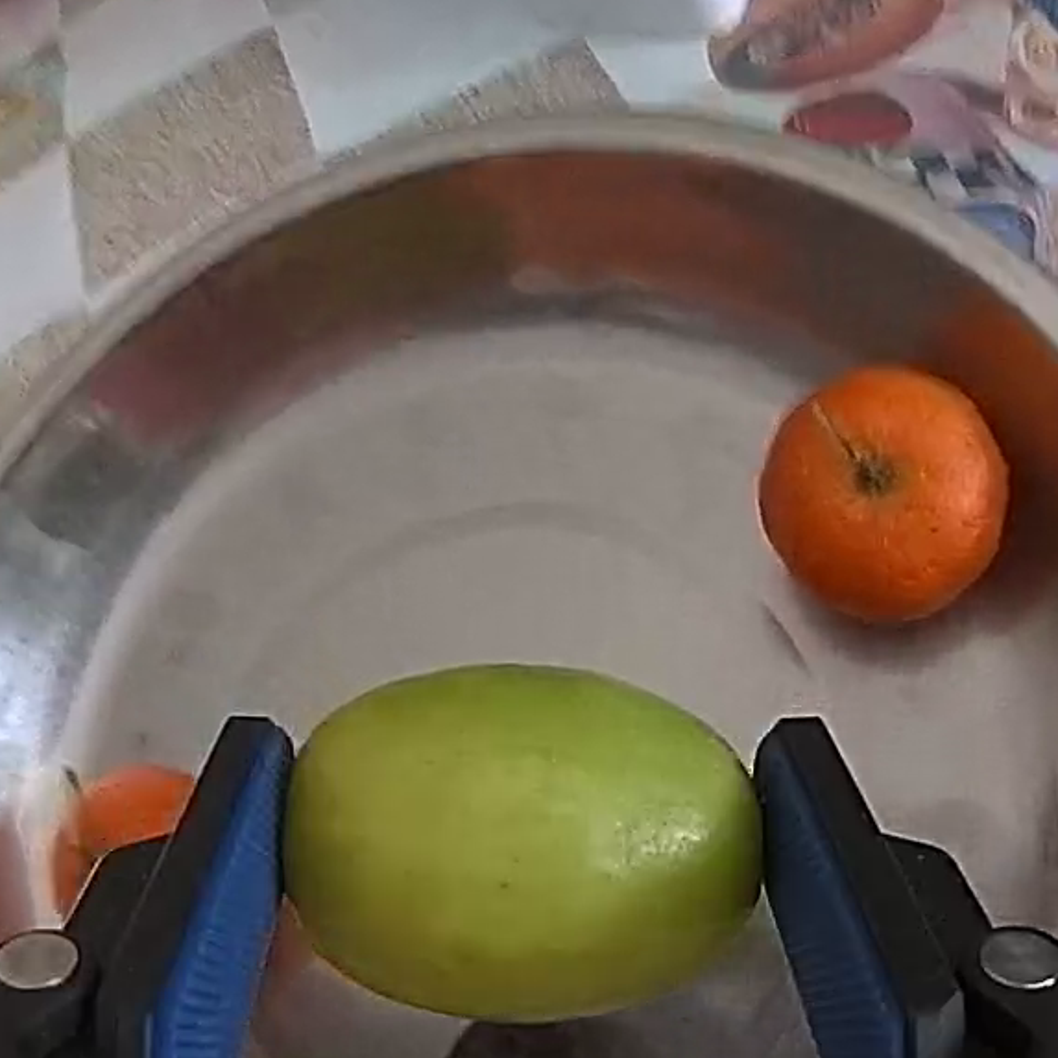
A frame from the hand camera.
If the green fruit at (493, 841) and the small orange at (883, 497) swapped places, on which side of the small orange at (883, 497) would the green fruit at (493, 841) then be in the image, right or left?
Right
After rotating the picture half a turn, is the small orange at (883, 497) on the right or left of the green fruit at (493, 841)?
Left
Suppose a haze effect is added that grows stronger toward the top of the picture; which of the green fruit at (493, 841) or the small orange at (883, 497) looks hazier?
The small orange
